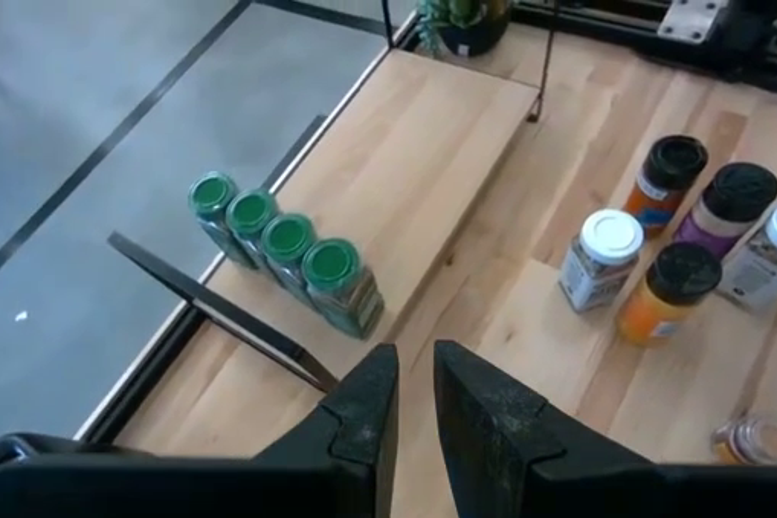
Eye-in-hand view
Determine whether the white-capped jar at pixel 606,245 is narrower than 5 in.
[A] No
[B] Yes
B
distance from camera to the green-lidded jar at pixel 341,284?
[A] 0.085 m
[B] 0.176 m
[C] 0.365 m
C
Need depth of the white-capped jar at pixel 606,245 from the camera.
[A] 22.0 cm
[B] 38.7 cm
B
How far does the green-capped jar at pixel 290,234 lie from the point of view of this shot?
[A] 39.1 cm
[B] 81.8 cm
A
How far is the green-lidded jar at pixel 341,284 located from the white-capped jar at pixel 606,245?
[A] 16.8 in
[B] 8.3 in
B
